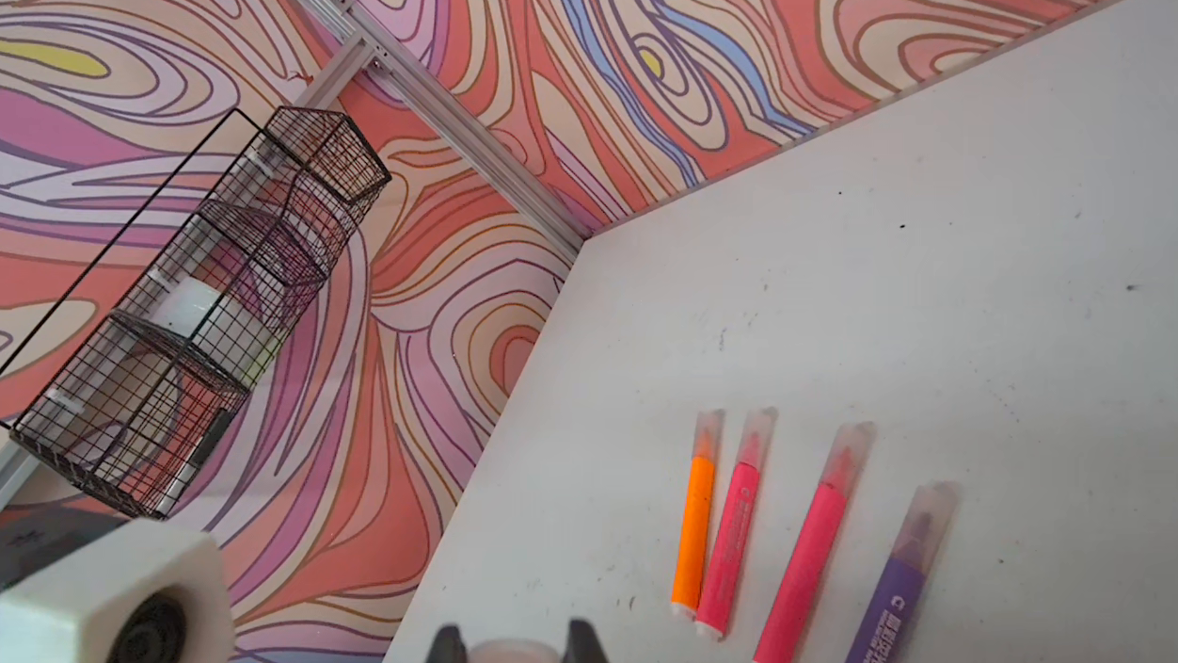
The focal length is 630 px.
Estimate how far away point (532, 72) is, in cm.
74.1
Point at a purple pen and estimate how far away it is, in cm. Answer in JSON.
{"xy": [890, 614], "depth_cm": 28.8}
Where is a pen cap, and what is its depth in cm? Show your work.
Position in the image: (933, 500)
Endpoints: (909, 564), (942, 482)
Size in pixels = √((942 - 909)² + (564 - 482)²) = 88 px
Real size ≈ 4.3 cm
Distance = focal length · real size / size in pixels = 630 · 4.3 / 88 = 30.8 cm
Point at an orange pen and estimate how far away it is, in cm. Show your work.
Position in the image: (689, 571)
Endpoints: (682, 615), (713, 411)
Size in pixels = √((713 - 682)² + (615 - 411)²) = 206 px
Real size ≈ 13.5 cm
Distance = focal length · real size / size in pixels = 630 · 13.5 / 206 = 41.3 cm
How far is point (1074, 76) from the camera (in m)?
0.399
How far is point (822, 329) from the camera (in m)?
0.437
